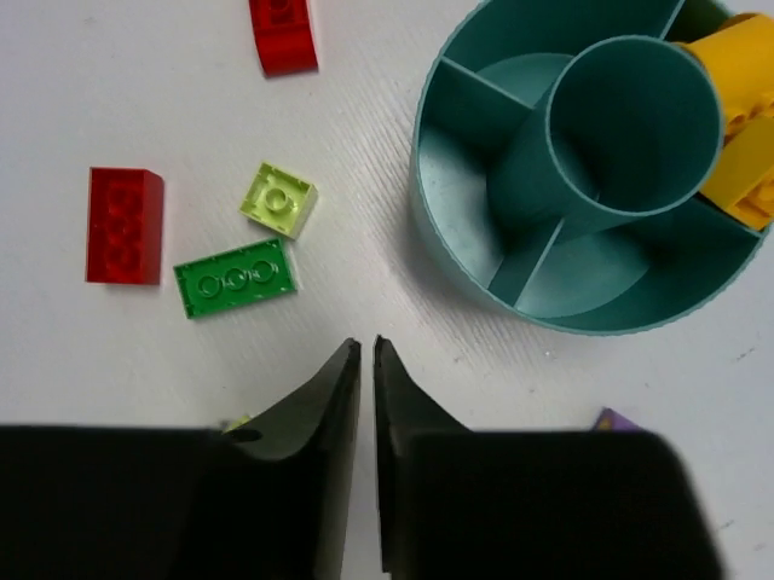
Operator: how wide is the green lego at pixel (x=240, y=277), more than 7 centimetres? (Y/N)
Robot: N
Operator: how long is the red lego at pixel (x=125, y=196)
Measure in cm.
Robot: approx. 6.3 centimetres
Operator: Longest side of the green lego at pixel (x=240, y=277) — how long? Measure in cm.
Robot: approx. 6.3 centimetres
